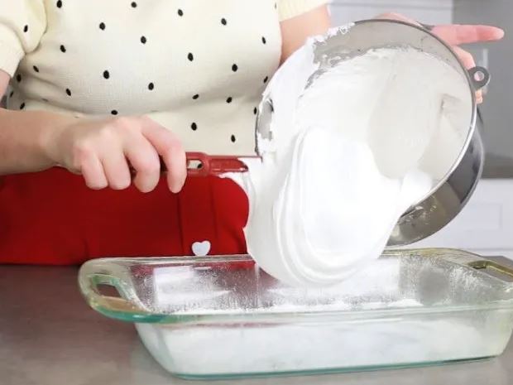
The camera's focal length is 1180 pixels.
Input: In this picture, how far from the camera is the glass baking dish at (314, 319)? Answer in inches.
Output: 33.7 in
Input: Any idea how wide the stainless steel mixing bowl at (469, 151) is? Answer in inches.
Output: 7.7 in
